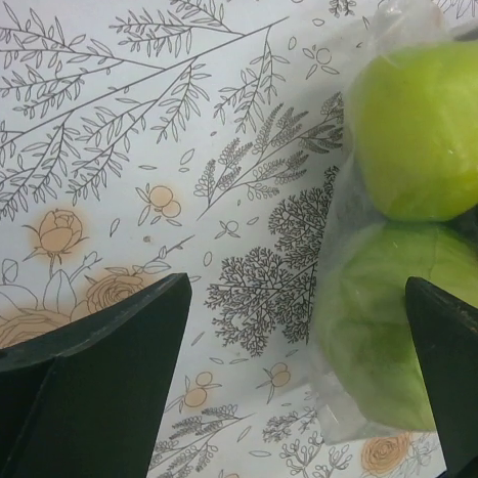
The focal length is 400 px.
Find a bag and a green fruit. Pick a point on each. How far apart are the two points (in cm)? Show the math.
Bag: at (473, 193), depth ≈ 13.5 cm
Green fruit: at (441, 115), depth ≈ 12.5 cm
Offset across the image ≈ 2.8 cm
Depth offset = 13.5 - 12.5 = 1.0 cm
Straight-line distance = √(offset across the image² + depth offset²) = √(2.8² + 1.0²) = 3.0 cm
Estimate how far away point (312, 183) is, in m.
0.213
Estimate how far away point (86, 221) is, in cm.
17.4
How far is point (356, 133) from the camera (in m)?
0.146
